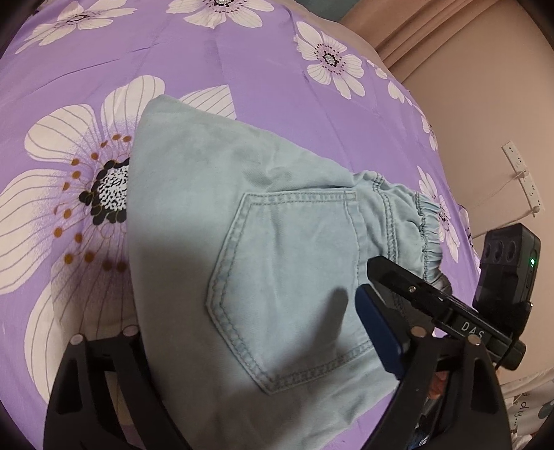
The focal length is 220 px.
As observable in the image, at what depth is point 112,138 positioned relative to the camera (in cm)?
11.0

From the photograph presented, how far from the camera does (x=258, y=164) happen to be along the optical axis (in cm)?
11.2

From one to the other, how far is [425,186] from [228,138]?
18.65 inches

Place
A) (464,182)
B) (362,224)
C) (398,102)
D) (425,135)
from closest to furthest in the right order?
1. (362,224)
2. (398,102)
3. (425,135)
4. (464,182)

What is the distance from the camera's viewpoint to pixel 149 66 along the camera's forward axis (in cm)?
15.3

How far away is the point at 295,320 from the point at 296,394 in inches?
1.72

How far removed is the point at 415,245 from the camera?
0.15 meters

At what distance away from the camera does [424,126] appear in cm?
60.4

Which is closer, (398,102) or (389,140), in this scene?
(389,140)

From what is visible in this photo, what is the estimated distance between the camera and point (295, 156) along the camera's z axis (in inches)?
4.94

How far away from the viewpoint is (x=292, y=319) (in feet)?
0.34

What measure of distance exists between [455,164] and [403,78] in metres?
0.76

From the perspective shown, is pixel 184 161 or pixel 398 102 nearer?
pixel 184 161

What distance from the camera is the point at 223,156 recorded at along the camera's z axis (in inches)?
4.21

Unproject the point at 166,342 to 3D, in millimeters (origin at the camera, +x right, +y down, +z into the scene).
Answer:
(-46, 48, 72)

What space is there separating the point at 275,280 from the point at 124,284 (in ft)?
0.25

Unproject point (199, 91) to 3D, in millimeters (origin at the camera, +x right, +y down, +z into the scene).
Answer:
(-73, -125, 169)

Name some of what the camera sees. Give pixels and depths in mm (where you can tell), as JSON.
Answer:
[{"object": "power strip", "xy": [523, 173]}, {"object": "purple flowered bedspread", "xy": [242, 66], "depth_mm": 228}]
